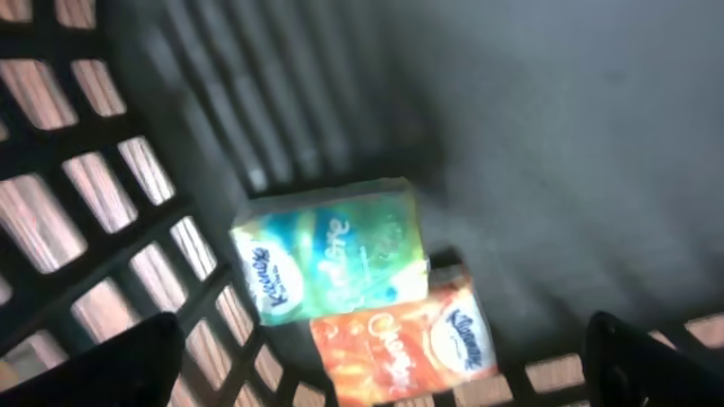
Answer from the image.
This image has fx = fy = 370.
Prompt: Distance from the jaw tips to the orange tissue pack at column 402, row 345 along the approach axis? (in centimetres)
Response: 4.3 cm

Prompt: Distance from the jaw tips to the teal tissue pack at column 329, row 262 along the approach axis? (in centimetres)
Response: 4.9 cm

Prompt: Does the extended centerline of the gripper come within 3.5 cm of the teal tissue pack at column 329, row 262?
Response: Yep

Prompt: Measure how far the orange tissue pack at column 402, row 345 sits above or below the gripper's centerline in the wrist view. (in centimetres)
Response: Down 5.1 cm

Prompt: My fingers vs the orange tissue pack at column 402, row 345: how far apart, left to right? (in centimetres)
Response: Right 1.7 cm

